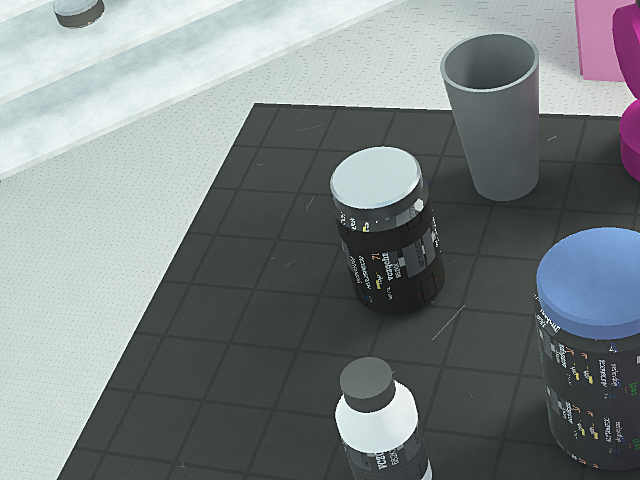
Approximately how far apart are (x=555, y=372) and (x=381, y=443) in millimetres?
106

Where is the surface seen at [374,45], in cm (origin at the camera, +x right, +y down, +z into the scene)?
(9.6, -34.4, 226.2)

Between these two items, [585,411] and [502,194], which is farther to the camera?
[502,194]

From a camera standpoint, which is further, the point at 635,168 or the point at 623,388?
the point at 635,168

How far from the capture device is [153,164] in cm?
214.8

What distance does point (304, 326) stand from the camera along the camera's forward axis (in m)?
0.892

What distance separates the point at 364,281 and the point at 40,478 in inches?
38.72

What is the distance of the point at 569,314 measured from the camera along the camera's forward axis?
0.675 metres

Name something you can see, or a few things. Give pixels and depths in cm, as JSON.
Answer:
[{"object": "cup", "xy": [496, 113], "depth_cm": 87.4}, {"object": "jar", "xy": [387, 230], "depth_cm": 81.9}]

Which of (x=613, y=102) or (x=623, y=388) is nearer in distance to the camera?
(x=623, y=388)

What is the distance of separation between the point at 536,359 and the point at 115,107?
61.25 inches

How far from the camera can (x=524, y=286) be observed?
34.50 inches

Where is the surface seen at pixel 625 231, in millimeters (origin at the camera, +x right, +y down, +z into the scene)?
(170, -5, 710)

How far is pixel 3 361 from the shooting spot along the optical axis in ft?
6.180

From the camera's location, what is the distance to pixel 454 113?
2.956 feet

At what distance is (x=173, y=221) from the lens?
2031mm

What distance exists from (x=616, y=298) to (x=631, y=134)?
267mm

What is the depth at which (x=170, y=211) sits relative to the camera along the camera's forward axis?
80.73 inches
